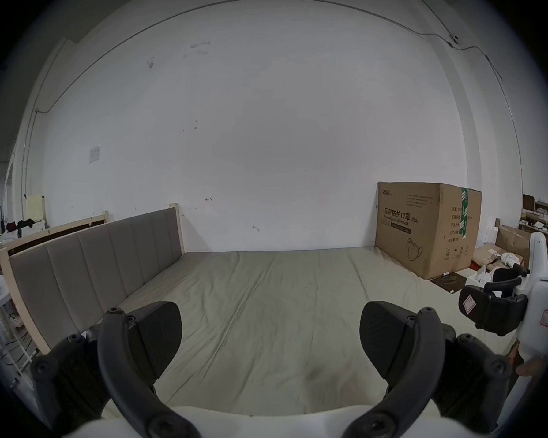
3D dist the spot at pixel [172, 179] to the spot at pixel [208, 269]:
29.1 inches
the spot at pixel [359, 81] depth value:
39.3 inches
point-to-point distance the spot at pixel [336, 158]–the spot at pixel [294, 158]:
11.7 inches
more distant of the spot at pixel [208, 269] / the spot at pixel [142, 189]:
the spot at pixel [142, 189]
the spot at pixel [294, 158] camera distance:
44.4 inches
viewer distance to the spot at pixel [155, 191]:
45.4 inches
